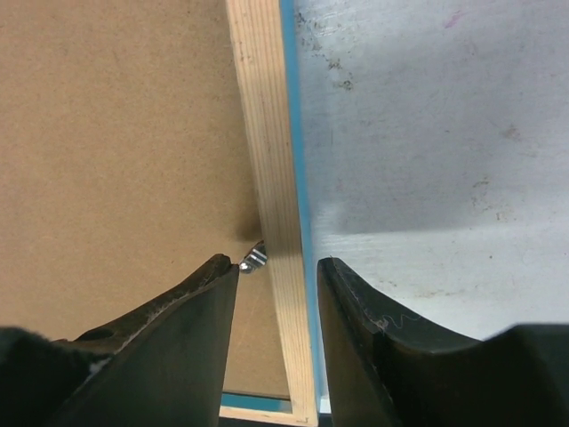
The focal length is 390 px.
- dist the small metal clip @ column 253, row 259 to the surface at column 376, row 409? Roughly is fine. Tell me briefly.
- Roughly 10 centimeters.
- Next, the distance between the surface at column 172, row 84 and the surface at column 209, row 191. Roughly is fine. Answer in a sentence.
- My estimate is 4 centimeters.
- Checking: how far is the surface at column 112, row 59 from my camera right now? Roughly is fine. Answer in a sentence.
- The depth is 12 centimeters.
- The small metal clip @ column 253, row 259: more than 8 centimeters from the lens or not?
- Yes.
- Give the depth of the surface at column 209, row 191 relative to the camera. Roughly is fine. Tell me briefly.
- Estimated at 15 centimeters.
- Say the depth of the surface at column 404, row 128. Roughly is fine. Tell me briefly.
- Around 13 centimeters.
- Range to the surface at column 376, row 409? Roughly is fine. Answer in a sentence.
- Its depth is about 6 centimeters.
